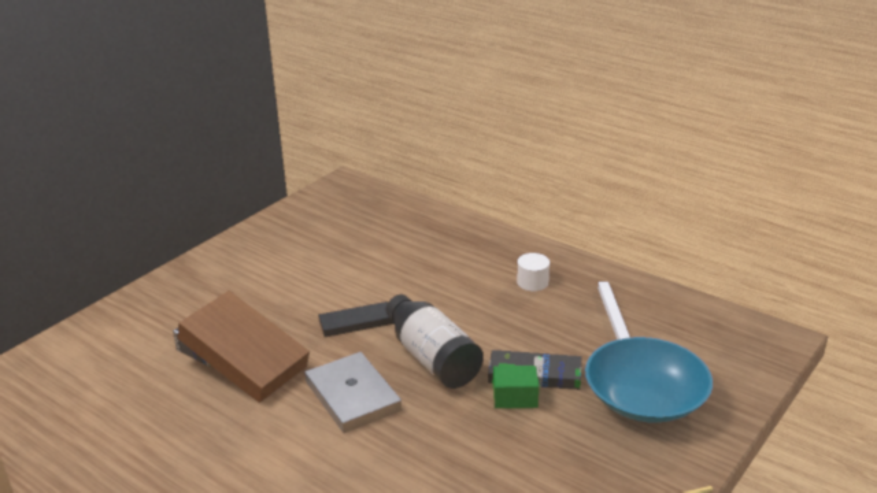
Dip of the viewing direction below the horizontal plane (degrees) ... 32
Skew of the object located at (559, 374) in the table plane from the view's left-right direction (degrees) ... 8
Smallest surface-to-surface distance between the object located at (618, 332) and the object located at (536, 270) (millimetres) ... 58
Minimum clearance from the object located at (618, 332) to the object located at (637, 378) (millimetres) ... 25
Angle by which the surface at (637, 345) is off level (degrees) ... 58
